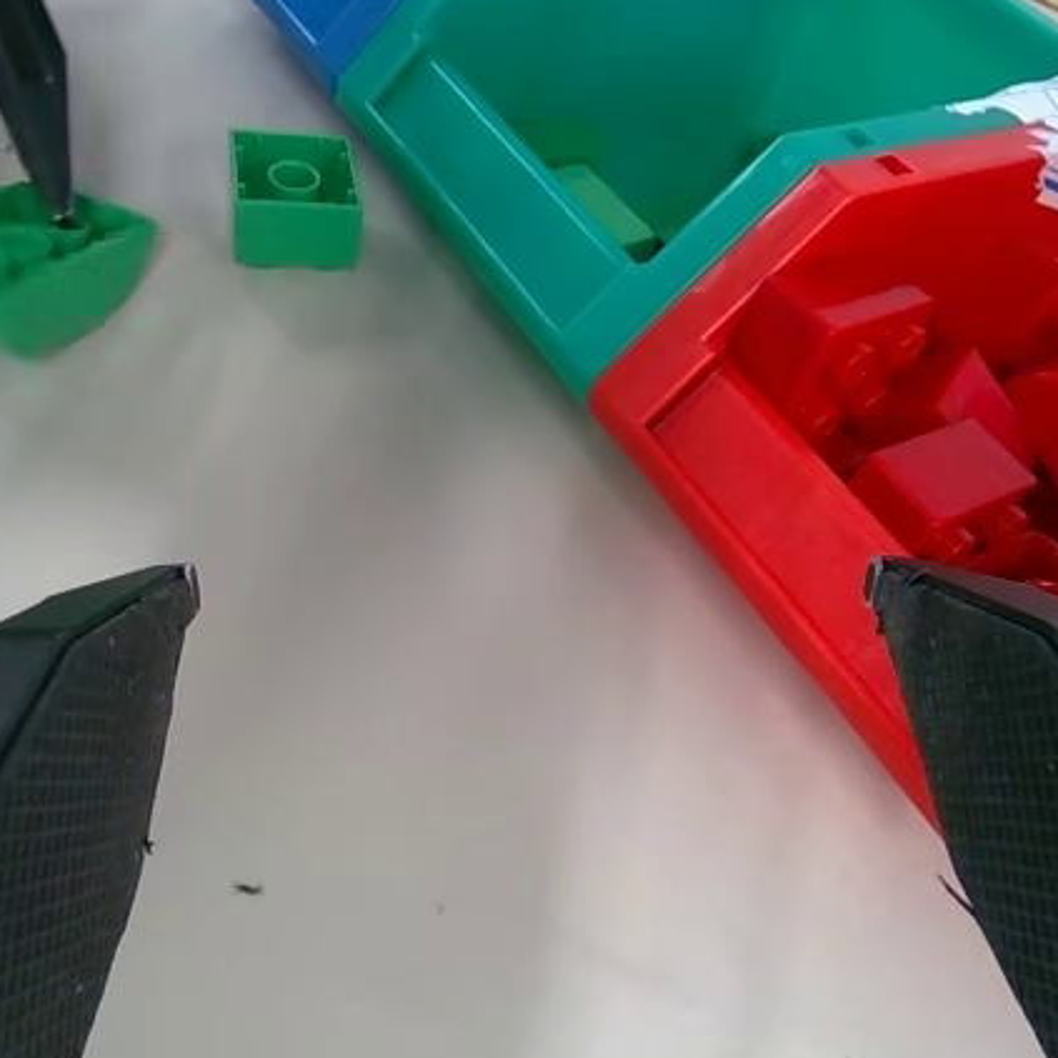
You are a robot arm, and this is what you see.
The breadth of the small green square brick @ (296, 191) is about 2.9 cm.
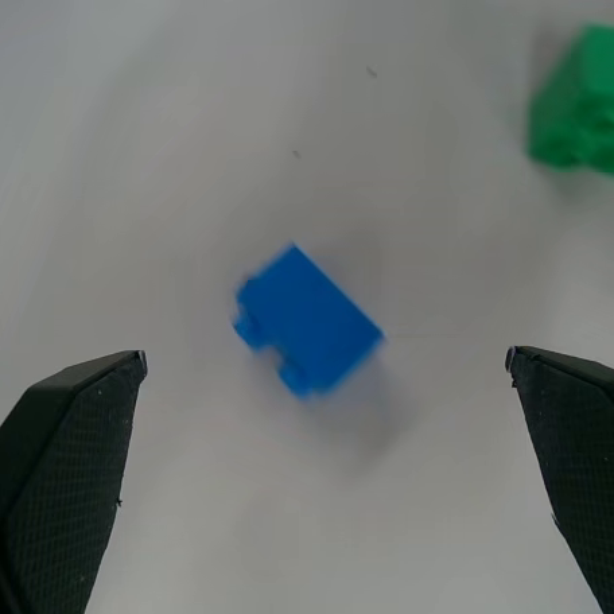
The breadth of the blue brick is about 2.0 cm.
